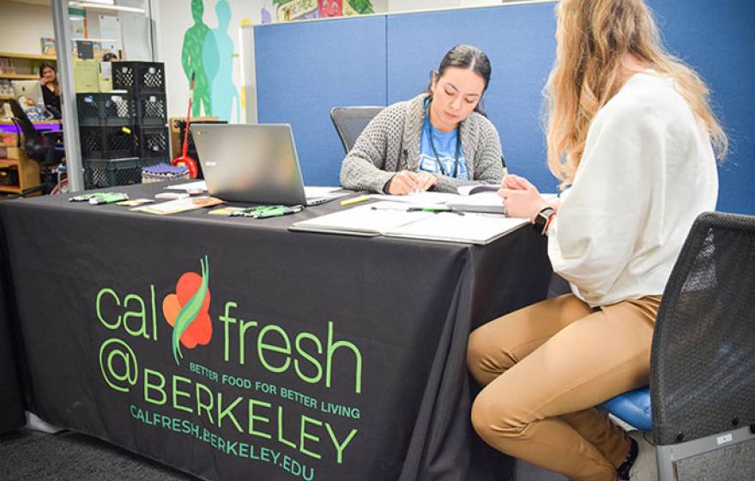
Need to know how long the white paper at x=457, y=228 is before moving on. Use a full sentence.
Along its longest axis, the white paper at x=457, y=228 measures 0.28 m.

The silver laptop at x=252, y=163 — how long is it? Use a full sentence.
The real-world length of the silver laptop at x=252, y=163 comes to approximately 0.35 m.

